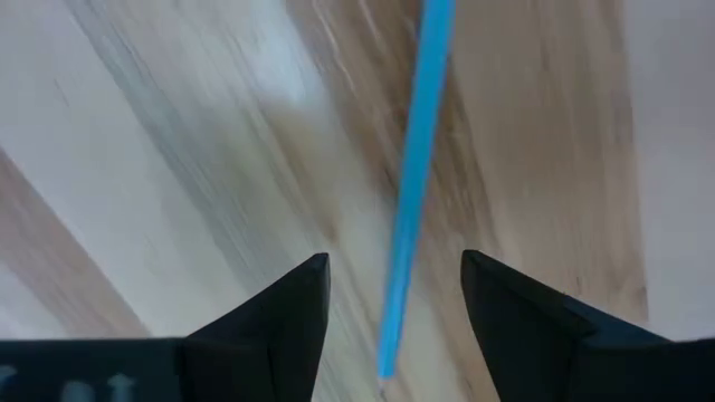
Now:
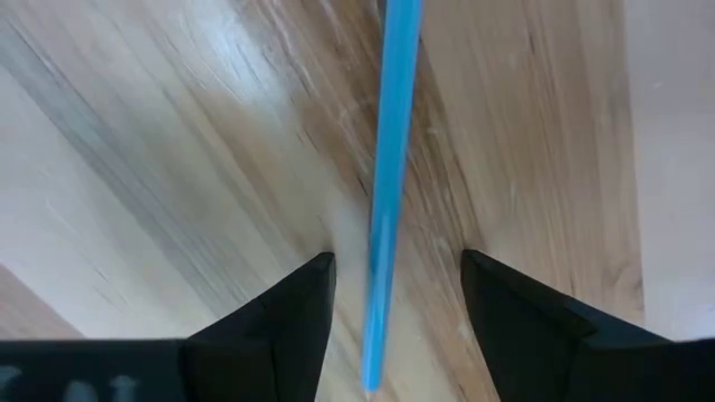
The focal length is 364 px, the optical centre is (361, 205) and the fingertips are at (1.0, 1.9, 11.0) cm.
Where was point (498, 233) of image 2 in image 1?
[510, 231]
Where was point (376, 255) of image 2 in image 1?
[398, 245]
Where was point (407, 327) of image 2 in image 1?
[422, 321]
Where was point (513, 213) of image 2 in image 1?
[524, 214]
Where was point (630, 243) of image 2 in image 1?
[634, 247]
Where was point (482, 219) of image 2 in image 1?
[495, 218]
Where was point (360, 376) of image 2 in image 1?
[374, 362]
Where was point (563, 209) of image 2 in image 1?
[571, 212]
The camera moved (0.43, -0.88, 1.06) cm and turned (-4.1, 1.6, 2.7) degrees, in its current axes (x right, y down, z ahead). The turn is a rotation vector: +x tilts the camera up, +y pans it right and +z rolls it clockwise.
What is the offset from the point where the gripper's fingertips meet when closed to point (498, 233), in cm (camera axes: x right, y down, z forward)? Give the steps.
Match in image 1: (510, 231)
Lens distortion: small
Without the rotation = (510, 231) rotated by (4.1, -1.6, -2.7) degrees = (498, 198)
Shift in y = 198 - 233 = -35 px
Pixels from centre = 198 - 205 = -7 px
Depth = (focal length · move down - pixels from centre · move ahead) / shift = (364 · (-0.88) - (-7) · 1.06) / (-35) = (-320.32 - (-7.42)) / (-35) = -312.9 / (-35) = 8.9 cm
Right of the camera = (x - centre x) · depth / focal length = (498 - 361) · 8.9 / 364 = 3.3 cm
Down from the camera = (y - centre y) · depth / focal length = (233 - 205) · 8.9 / 364 = 0.7 cm
Offset = (right, down, depth) - fingertips = (3.3, 0.7, 8.9) - (1.0, 1.9, 11.0) = (2.3, -1.2, -2.1) cm
Between the fingers? maybe
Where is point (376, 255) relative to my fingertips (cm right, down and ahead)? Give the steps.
Match in image 1: (398, 245)
Lens distortion: small
Without the rotation = (398, 245) rotated by (4.1, -1.6, -2.7) degrees = (389, 217)
Shift in y = 217 - 255 = -38 px
Pixels from centre = 217 - 205 = 12 px
Depth = (focal length · move down - pixels from centre · move ahead) / shift = (364 · (-0.88) - 12 · 1.06) / (-38) = (-320.32 - 12.72) / (-38) = -333.04 / (-38) = 8.8 cm
Right of the camera = (x - centre x) · depth / focal length = (376 - 361) · 8.8 / 364 = 0.4 cm
Down from the camera = (y - centre y) · depth / focal length = (255 - 205) · 8.8 / 364 = 1.2 cm
Offset = (right, down, depth) - fingertips = (0.4, 1.2, 8.8) - (1.0, 1.9, 11.0) = (-0.6, -0.7, -2.2) cm
Between the fingers? maybe
